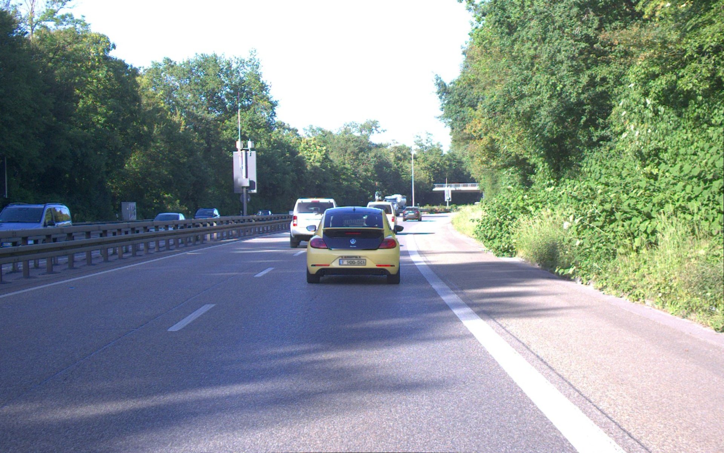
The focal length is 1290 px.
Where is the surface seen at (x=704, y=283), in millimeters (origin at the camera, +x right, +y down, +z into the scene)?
(4677, 831, 17492)

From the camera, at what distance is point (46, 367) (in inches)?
463

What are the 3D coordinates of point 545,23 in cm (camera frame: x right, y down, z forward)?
(622, -660, 4328)

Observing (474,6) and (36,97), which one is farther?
(36,97)

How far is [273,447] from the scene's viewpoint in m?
8.00

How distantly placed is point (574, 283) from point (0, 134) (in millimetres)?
45246

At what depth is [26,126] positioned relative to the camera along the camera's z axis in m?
65.9

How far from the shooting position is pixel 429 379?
11.2 meters

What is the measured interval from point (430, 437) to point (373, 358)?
14.2 feet

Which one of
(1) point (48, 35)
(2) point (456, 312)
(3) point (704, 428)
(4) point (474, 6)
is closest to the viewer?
(3) point (704, 428)

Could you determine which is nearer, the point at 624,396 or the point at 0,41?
the point at 624,396

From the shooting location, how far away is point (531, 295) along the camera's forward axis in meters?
21.1

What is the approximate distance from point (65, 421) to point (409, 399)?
274 cm

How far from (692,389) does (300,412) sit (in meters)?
3.44

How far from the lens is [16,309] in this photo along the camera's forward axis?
58.5ft

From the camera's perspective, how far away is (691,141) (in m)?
31.2

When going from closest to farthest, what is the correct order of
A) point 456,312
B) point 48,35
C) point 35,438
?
point 35,438 < point 456,312 < point 48,35

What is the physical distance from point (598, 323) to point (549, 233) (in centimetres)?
1782

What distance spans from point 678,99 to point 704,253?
578 inches

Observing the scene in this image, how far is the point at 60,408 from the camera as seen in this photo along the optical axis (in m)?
9.48

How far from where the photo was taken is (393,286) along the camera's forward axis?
23.4 meters

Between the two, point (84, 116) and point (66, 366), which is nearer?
point (66, 366)

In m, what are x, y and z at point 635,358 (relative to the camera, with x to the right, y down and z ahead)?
(2.74, 1.34, 12.83)
